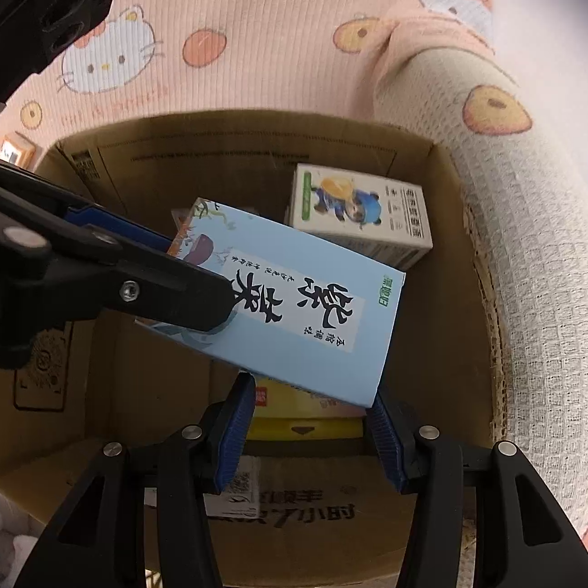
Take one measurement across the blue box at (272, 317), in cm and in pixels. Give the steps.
Real span ≈ 5.8 cm
Edges: (252, 372), (304, 233)
Span in the image = sqrt((304 - 252)^2 + (372 - 233)^2) = 148 px
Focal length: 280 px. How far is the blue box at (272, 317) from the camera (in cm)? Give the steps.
Depth = focal length * real span / span in the image = 280 * 5.8 / 148 = 11.0 cm
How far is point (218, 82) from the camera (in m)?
0.34
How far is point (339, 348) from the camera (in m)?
0.10
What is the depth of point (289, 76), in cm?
34.7
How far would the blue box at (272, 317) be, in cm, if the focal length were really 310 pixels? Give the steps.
Depth = focal length * real span / span in the image = 310 * 5.8 / 148 = 12.1 cm
